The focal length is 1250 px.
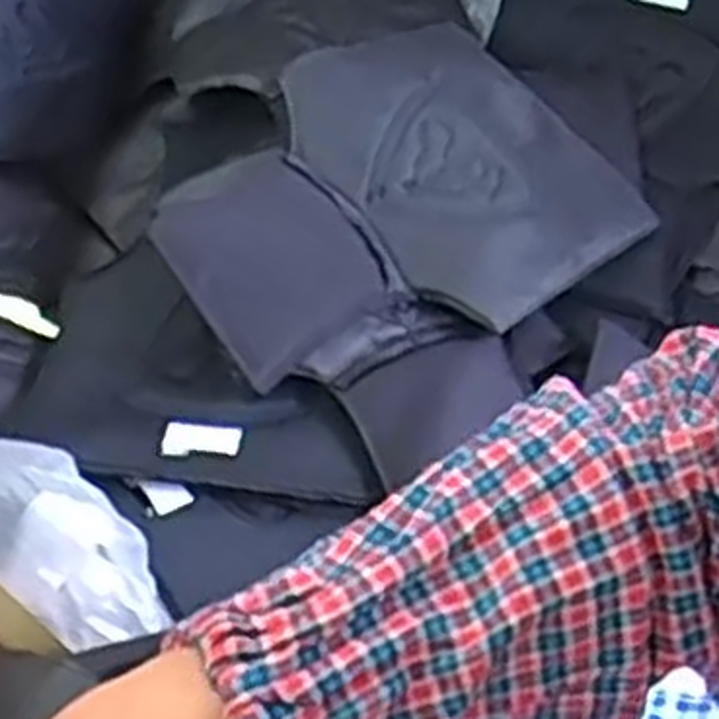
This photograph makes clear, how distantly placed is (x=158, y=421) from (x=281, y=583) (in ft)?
2.692

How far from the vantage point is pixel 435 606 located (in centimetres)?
33.1

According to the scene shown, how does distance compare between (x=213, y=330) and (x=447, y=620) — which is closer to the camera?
(x=447, y=620)

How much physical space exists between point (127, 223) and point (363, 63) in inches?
11.66

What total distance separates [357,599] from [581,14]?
1.132 meters

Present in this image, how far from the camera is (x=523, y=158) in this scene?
123.9cm

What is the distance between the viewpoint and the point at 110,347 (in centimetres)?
119.6

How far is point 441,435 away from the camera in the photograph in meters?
1.117

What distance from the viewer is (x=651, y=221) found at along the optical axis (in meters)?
1.241

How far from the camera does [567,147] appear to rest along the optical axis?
127.1 centimetres

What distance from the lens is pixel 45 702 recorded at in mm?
601

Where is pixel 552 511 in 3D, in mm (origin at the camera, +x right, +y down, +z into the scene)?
(52, 41, 335)

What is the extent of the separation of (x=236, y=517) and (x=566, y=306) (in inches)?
14.59

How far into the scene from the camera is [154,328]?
1.193 metres

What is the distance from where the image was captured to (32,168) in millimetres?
1384

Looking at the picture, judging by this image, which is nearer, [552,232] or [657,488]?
[657,488]

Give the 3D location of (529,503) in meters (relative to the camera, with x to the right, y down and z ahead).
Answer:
(0.046, 0.039, 0.339)

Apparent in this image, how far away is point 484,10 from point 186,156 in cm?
39.1

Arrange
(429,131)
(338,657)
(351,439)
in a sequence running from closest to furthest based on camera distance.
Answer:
1. (338,657)
2. (351,439)
3. (429,131)

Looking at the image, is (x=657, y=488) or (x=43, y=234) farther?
(x=43, y=234)

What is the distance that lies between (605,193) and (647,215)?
0.049 meters

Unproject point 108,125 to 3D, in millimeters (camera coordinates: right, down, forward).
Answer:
(-290, -271, 1441)

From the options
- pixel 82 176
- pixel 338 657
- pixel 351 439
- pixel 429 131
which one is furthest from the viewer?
pixel 82 176
